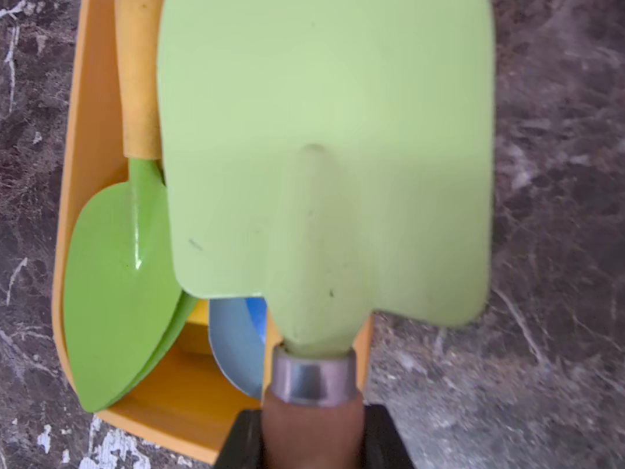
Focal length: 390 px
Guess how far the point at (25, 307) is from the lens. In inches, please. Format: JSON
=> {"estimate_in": 12.1}
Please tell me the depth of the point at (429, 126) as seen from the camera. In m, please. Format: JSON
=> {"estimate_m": 0.082}
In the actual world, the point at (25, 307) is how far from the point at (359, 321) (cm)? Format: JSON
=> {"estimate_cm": 33.0}
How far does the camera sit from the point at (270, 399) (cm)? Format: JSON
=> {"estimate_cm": 8.2}
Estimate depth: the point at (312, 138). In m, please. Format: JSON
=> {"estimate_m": 0.084}
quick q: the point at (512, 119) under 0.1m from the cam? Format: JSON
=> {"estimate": false}
